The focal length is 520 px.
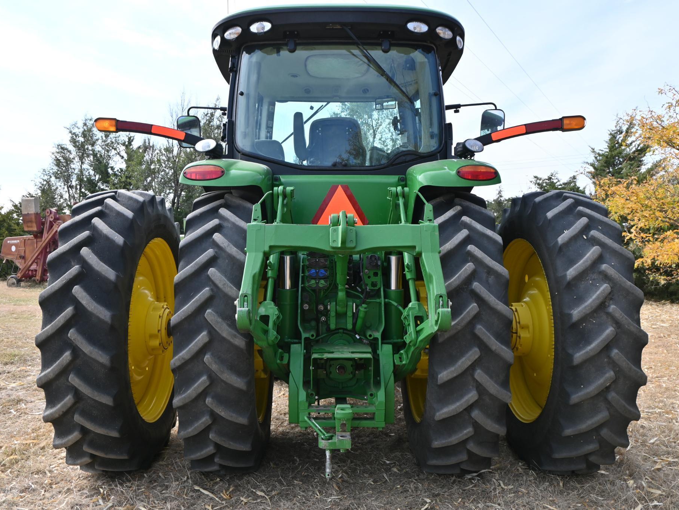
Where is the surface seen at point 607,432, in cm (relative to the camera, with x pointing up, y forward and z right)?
(-85, 252, 129)

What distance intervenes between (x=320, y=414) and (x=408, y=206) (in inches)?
47.6

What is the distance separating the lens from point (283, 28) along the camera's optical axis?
309 centimetres

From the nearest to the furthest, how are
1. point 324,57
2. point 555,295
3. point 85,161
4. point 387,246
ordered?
1. point 387,246
2. point 555,295
3. point 324,57
4. point 85,161

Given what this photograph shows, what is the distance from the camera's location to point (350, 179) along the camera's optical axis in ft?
9.81

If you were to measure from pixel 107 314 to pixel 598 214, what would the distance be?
258 cm

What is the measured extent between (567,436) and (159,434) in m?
2.20

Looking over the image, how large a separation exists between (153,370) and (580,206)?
2.72 meters

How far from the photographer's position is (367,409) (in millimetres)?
2453

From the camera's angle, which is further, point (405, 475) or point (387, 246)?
point (405, 475)

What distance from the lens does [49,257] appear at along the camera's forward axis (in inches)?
99.5

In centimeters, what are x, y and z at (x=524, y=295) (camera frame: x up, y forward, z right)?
(-26, 331, 117)

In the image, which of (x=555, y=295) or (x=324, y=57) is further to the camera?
(x=324, y=57)

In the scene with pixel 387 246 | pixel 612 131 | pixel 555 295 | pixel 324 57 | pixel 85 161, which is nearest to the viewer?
pixel 387 246

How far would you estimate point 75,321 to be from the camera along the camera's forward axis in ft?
7.96

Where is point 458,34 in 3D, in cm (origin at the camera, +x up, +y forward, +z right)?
(139, 330, 75)

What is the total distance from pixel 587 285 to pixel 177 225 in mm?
2576

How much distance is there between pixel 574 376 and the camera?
2.56m

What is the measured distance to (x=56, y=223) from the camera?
16.2 metres

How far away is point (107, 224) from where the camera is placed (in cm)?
269

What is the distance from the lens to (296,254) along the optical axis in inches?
111

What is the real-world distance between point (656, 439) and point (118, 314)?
3397 mm

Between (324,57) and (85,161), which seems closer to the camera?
(324,57)
